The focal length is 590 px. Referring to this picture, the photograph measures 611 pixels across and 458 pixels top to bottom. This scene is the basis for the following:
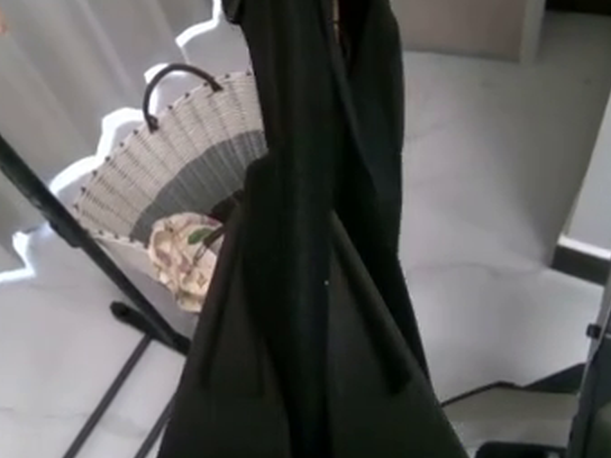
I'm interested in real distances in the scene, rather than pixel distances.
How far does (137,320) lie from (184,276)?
1.792 feet

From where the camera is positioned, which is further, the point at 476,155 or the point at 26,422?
the point at 476,155

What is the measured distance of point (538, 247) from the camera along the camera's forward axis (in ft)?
4.19

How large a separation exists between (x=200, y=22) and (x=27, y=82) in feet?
2.32

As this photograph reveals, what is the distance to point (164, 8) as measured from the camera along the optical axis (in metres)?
1.82

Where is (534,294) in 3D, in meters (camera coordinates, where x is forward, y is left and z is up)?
(1.224, -0.446, -0.131)

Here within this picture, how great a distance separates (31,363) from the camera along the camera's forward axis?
1.31 m

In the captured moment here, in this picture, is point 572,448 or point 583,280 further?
point 583,280

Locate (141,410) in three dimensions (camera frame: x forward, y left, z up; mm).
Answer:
(1210, 348, -386)

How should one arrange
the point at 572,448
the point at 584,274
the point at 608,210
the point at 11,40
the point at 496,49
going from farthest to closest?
the point at 496,49 → the point at 11,40 → the point at 584,274 → the point at 608,210 → the point at 572,448

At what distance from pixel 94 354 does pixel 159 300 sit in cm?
19.8

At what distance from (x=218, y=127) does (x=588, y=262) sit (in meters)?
0.74

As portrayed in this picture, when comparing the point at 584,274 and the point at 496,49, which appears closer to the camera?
the point at 584,274

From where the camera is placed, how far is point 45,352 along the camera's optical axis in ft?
4.34

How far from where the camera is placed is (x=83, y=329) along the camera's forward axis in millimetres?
1345

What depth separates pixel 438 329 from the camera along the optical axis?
47.88 inches

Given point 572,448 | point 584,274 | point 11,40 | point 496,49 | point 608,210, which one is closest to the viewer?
point 572,448

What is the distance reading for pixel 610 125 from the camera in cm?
91.4

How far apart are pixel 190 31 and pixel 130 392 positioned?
1.24 m

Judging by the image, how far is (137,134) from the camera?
102.0 cm

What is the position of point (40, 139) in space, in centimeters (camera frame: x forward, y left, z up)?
(156.3, 74.0, 25.0)

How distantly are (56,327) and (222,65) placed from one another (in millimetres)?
939

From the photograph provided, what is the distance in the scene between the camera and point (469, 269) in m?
1.27
